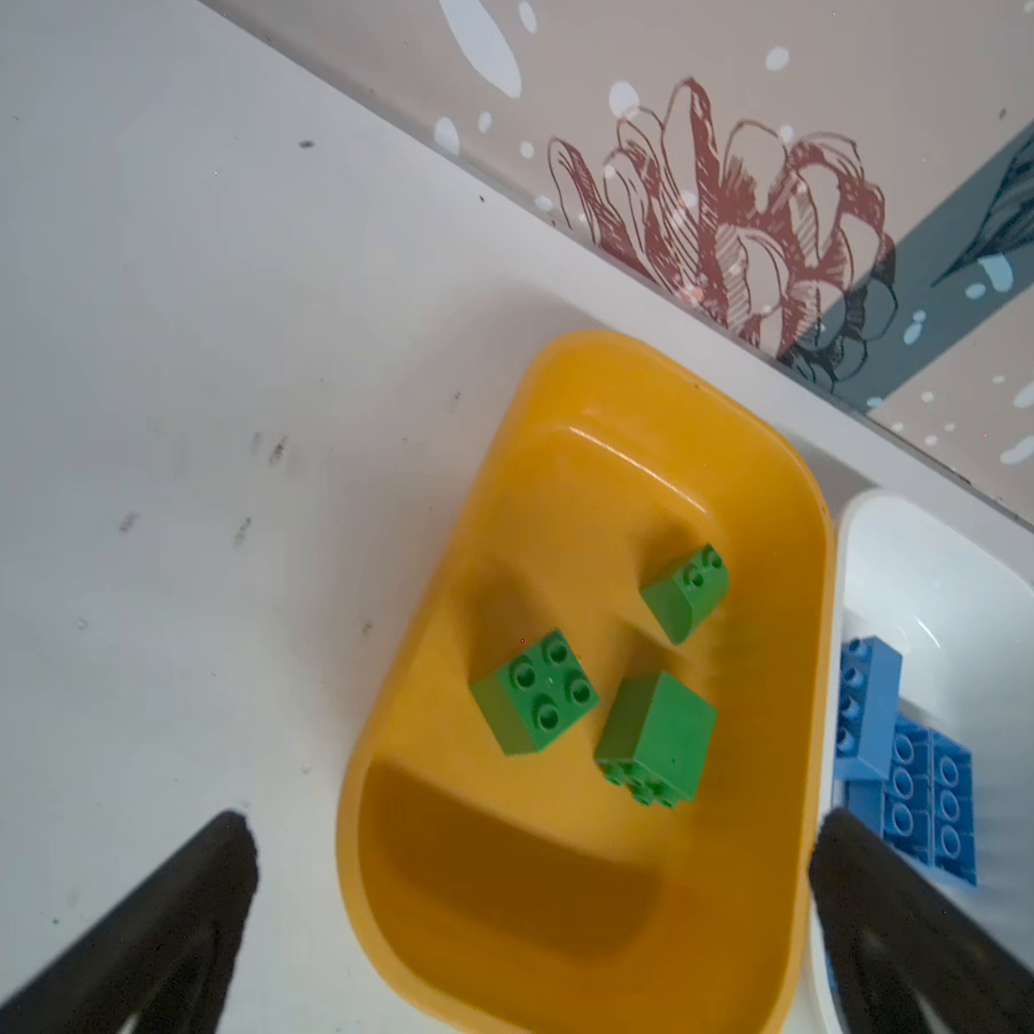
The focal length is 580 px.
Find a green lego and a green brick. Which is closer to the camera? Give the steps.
Green lego: at (656, 738), depth ≈ 23.7 cm
Green brick: at (684, 594), depth ≈ 27.0 cm
Compare the depths: 23.7 < 27.0
Closer to the camera: green lego
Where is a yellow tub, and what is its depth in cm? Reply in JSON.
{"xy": [546, 906], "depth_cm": 22.8}
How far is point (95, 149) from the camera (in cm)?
27.6
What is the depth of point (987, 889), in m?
0.293
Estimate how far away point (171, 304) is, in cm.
26.2
